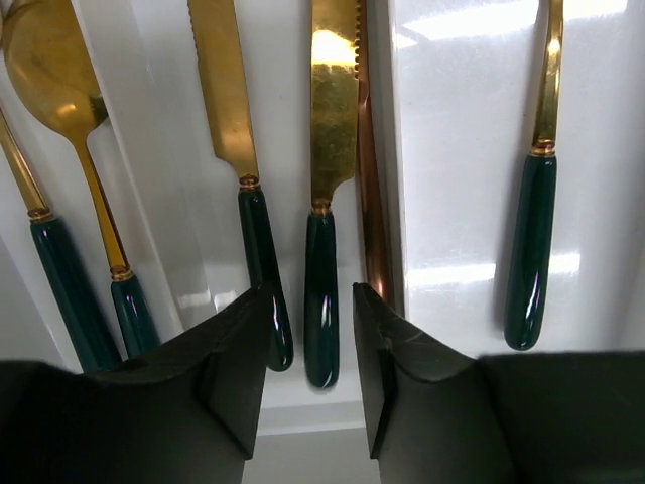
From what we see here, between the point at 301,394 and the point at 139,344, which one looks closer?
the point at 139,344

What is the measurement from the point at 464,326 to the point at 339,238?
0.234 feet

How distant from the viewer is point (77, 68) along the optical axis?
126 mm

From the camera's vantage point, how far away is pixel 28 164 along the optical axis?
0.145 meters

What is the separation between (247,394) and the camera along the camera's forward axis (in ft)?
0.347

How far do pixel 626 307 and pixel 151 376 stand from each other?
0.192 meters

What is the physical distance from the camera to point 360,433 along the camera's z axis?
0.657 feet

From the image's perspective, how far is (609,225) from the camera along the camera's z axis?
0.507ft

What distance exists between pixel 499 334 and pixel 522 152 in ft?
0.269

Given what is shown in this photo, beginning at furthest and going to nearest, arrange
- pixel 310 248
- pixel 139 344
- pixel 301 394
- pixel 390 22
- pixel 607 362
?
pixel 301 394, pixel 139 344, pixel 310 248, pixel 390 22, pixel 607 362

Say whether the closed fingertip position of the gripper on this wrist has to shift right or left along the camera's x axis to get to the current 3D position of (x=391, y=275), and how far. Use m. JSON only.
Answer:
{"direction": "right", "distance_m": 0.033}

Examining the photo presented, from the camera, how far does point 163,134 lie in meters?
0.139

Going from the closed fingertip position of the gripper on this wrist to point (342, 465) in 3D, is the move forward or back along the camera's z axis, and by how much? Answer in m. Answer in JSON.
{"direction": "forward", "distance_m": 0.039}

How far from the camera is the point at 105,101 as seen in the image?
0.393 ft

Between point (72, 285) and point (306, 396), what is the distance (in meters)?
0.115

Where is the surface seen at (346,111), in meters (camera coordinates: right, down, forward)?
(0.007, -0.044, 0.126)

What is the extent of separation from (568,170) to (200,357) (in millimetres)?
143

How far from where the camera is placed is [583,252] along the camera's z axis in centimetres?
16.0

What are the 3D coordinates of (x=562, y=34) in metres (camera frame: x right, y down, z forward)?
(0.076, -0.068, 0.125)

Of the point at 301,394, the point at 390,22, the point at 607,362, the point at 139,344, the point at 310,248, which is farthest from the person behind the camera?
the point at 301,394

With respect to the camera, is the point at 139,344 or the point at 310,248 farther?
the point at 139,344

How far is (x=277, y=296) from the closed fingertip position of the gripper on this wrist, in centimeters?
1.8

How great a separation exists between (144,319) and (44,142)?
7.6 centimetres

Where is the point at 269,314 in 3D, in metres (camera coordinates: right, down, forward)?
(-0.021, 0.024, 0.145)

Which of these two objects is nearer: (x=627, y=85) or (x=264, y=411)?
(x=627, y=85)

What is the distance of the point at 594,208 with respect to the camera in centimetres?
15.2

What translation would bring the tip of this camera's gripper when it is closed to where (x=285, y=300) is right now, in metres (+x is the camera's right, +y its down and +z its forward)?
(-0.011, 0.007, 0.019)
